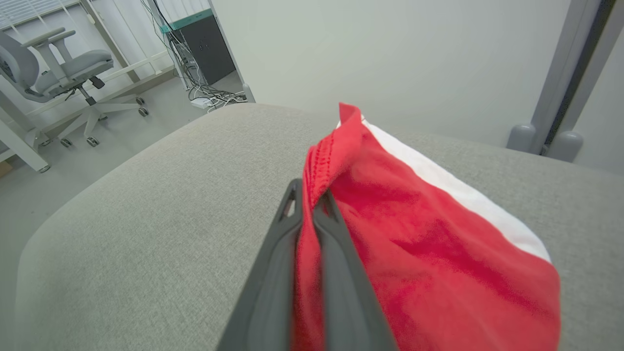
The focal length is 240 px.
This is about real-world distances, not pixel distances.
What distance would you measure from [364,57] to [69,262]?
663 millimetres

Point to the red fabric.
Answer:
[414,243]

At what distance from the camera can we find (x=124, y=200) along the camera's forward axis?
1.116ft

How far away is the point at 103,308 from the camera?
0.701 feet

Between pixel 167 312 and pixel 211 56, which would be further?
pixel 211 56

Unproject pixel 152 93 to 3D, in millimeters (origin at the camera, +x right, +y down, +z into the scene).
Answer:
(-1705, -842, 2514)

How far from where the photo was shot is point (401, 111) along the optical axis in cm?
61.4

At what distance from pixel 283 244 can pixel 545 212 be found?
231 mm

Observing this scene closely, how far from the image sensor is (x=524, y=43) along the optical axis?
1.250 ft

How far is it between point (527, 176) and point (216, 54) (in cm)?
224.6

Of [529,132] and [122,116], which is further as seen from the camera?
[122,116]

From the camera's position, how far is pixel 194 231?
251mm

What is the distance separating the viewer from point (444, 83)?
50.4cm

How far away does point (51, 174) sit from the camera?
1.650 meters

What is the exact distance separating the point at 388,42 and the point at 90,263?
2.105 feet

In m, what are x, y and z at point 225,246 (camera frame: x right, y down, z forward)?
(-0.082, 0.071, 0.226)

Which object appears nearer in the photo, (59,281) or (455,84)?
(59,281)

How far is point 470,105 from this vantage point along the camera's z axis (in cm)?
49.6
